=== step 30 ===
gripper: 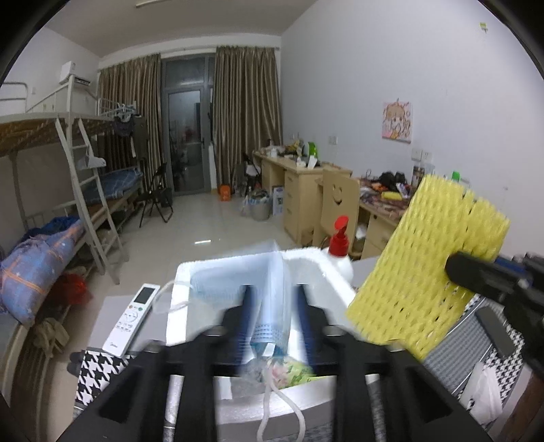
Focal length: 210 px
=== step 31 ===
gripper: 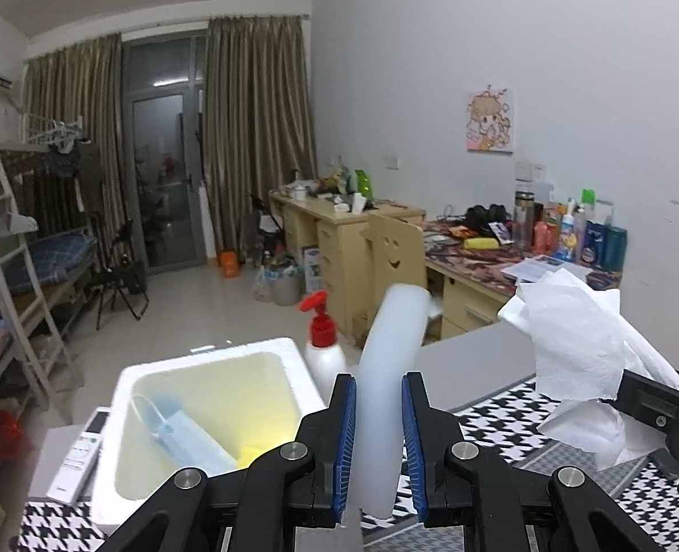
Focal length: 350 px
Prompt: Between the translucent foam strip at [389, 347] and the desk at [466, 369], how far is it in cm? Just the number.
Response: 43

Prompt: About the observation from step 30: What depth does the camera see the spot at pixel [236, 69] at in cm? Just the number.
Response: 256

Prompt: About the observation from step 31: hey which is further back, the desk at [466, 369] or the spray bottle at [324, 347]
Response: desk

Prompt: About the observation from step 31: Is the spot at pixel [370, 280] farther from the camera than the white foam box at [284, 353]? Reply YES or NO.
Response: YES

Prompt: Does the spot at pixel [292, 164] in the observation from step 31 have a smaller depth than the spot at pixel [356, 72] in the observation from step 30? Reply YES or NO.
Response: NO

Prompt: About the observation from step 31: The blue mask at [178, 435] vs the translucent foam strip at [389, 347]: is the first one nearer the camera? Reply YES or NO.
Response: NO

